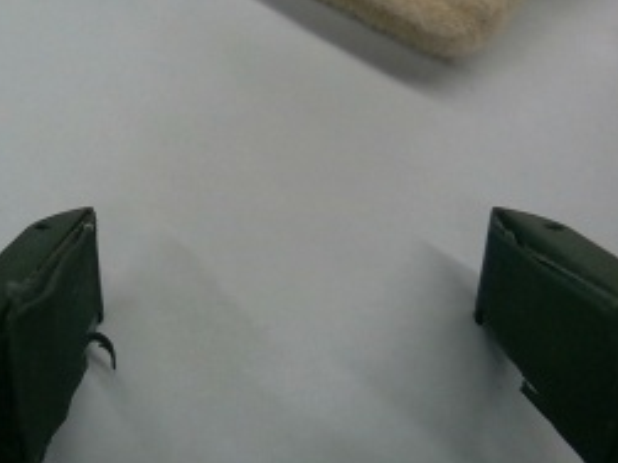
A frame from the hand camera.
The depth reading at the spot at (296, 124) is 12.4 cm.
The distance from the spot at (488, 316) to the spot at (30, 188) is 9.4 cm.
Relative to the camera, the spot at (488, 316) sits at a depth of 9.8 cm.
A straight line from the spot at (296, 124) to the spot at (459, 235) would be 4.3 cm long.
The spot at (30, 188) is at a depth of 10.8 cm.
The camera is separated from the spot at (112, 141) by 11.6 cm.
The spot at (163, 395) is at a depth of 9.3 cm.
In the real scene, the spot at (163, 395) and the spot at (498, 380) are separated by 6.0 cm, point to point.
